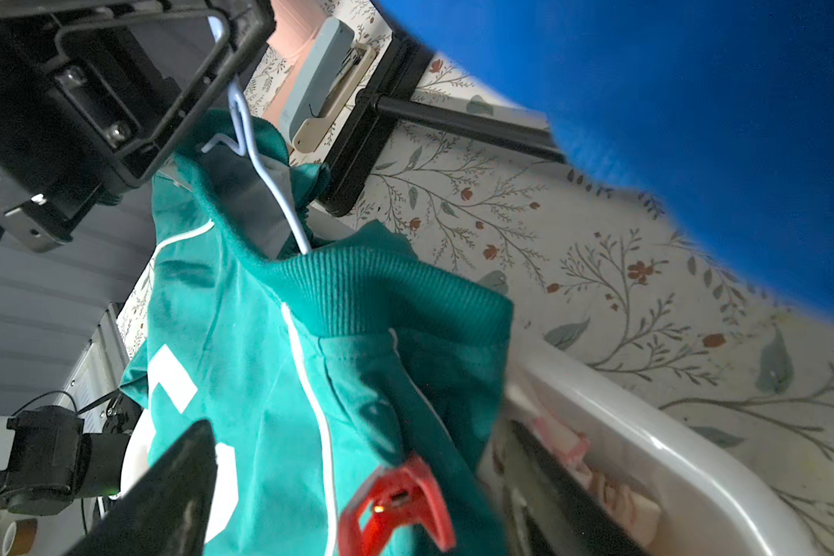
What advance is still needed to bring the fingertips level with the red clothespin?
I'd say 9 mm.
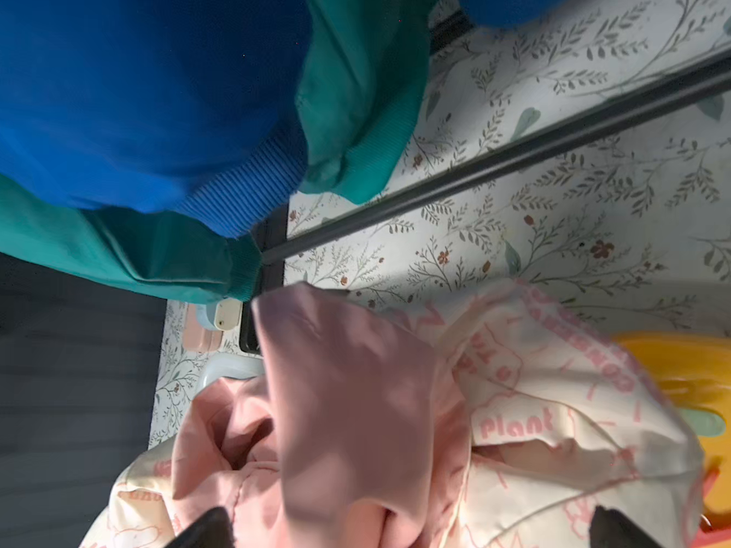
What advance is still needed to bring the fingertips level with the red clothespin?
I'd say 75 mm.
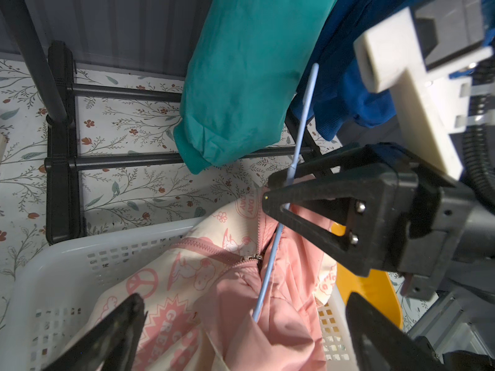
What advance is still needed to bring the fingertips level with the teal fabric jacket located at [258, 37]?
I'd say 120 mm.
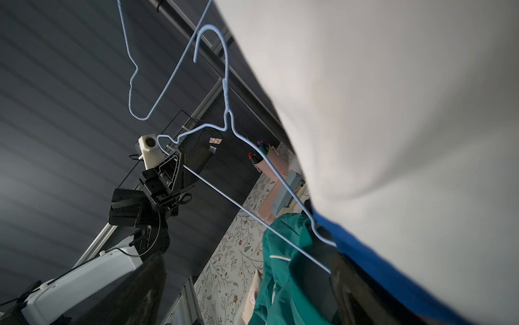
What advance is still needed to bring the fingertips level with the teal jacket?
I'd say 92 mm.
